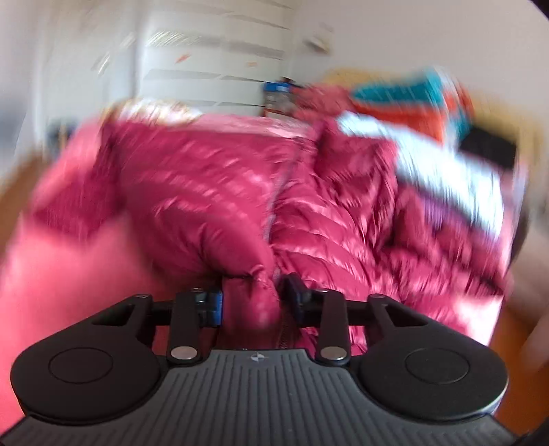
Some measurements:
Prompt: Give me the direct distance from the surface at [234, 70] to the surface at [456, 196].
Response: 8.1 ft or so.

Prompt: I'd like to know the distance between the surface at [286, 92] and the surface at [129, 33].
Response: Close to 5.7 ft.

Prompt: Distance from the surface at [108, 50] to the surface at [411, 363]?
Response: ~9.3 ft

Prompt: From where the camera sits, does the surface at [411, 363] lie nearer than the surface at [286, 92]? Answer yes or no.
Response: Yes.

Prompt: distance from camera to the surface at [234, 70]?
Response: I'd estimate 7.2 ft.

